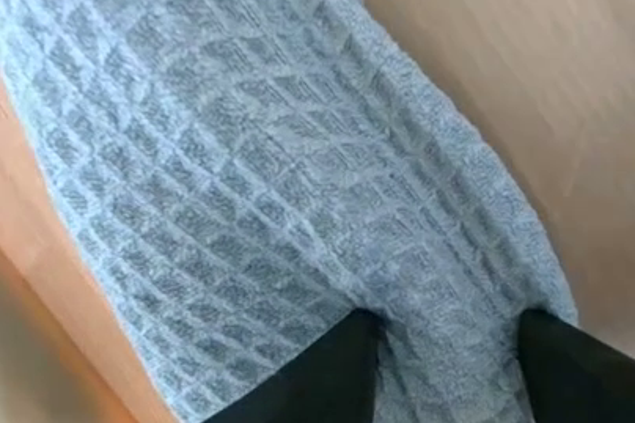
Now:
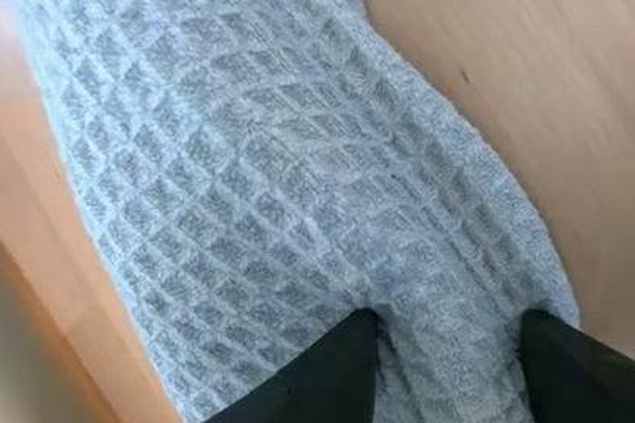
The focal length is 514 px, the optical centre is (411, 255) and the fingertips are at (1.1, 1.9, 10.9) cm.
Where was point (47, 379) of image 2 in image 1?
[10, 324]
